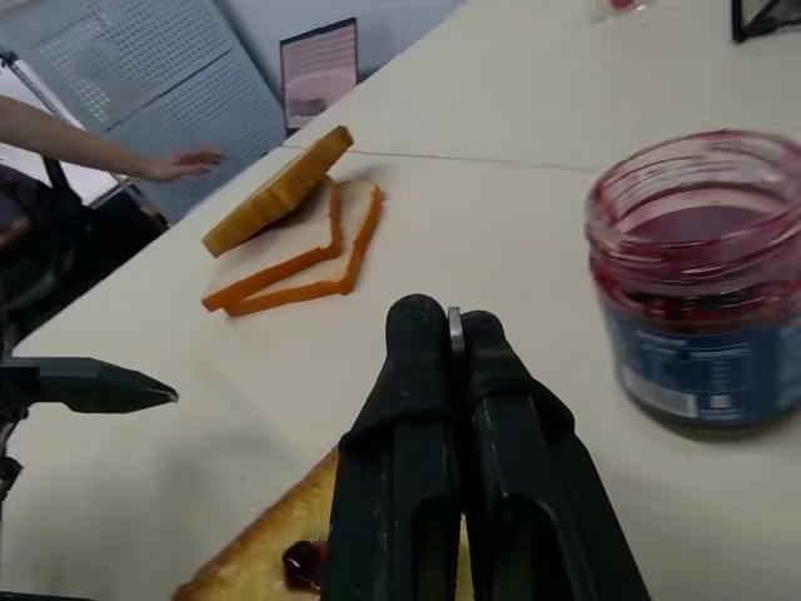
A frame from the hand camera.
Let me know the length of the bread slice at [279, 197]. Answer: around 6 in
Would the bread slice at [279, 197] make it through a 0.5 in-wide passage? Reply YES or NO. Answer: NO
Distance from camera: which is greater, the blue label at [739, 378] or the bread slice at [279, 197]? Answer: the bread slice
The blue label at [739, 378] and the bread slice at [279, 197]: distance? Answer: around 11 in
